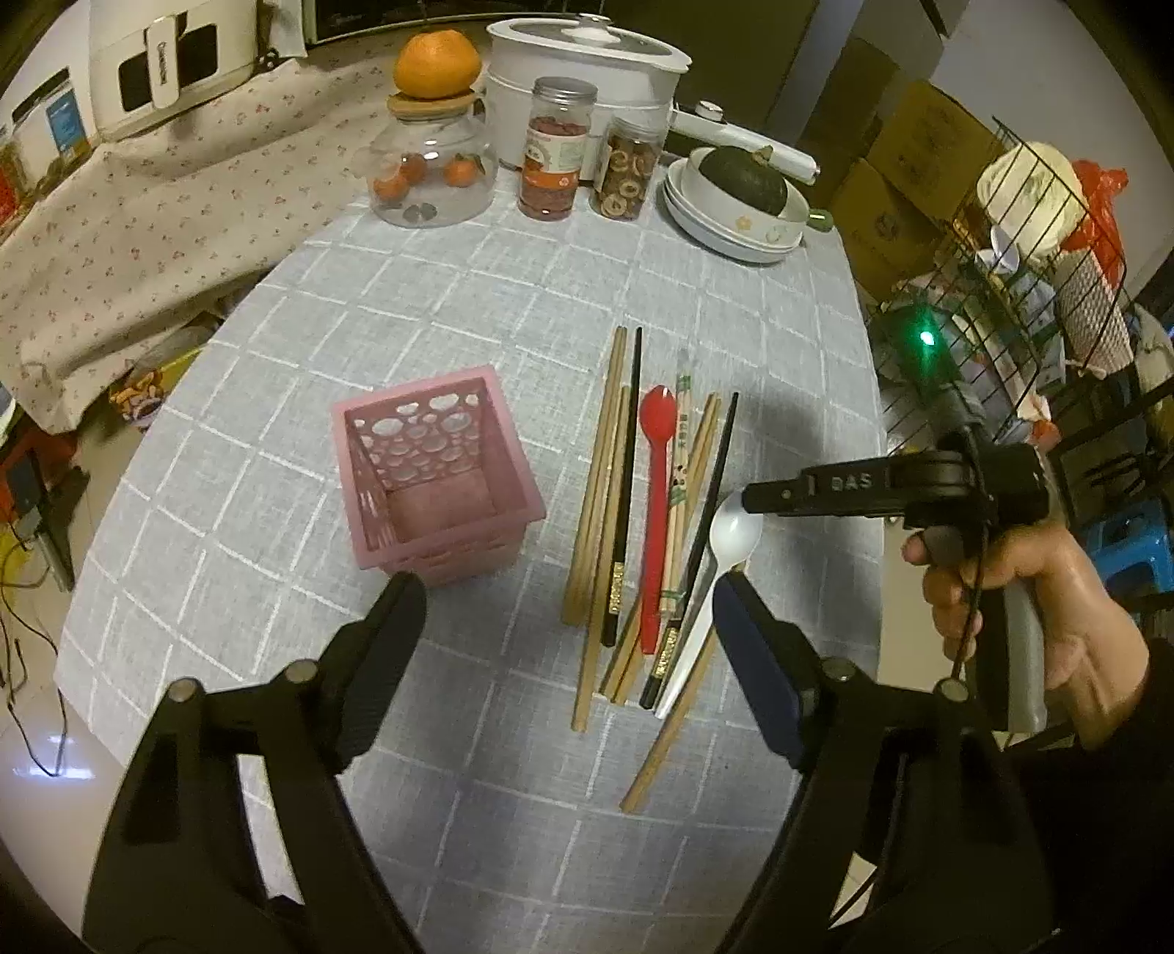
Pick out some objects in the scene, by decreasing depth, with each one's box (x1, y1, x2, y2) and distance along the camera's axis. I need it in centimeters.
cardboard box: [831, 159, 942, 302]; 81.9 cm
white bowl: [679, 147, 810, 248]; 38.4 cm
glass jar: [591, 117, 667, 221]; 36.6 cm
green squash: [699, 145, 787, 216]; 35.9 cm
orange fruit: [443, 156, 481, 188]; 35.4 cm
orange fruit: [371, 172, 411, 202]; 34.7 cm
glass jar: [352, 92, 497, 227]; 33.5 cm
glass jar: [518, 76, 597, 221]; 32.1 cm
red spoon: [639, 385, 677, 655]; 31.4 cm
pink plastic basket: [332, 365, 546, 586]; 26.8 cm
wooden chopstick: [561, 326, 627, 625]; 25.4 cm
wooden chopstick: [572, 385, 630, 732]; 25.1 cm
black chopstick: [601, 327, 642, 647]; 24.8 cm
black chopstick: [639, 392, 739, 710]; 24.6 cm
wooden chopstick: [600, 393, 721, 704]; 23.9 cm
wooden chopstick: [620, 627, 718, 814]; 22.5 cm

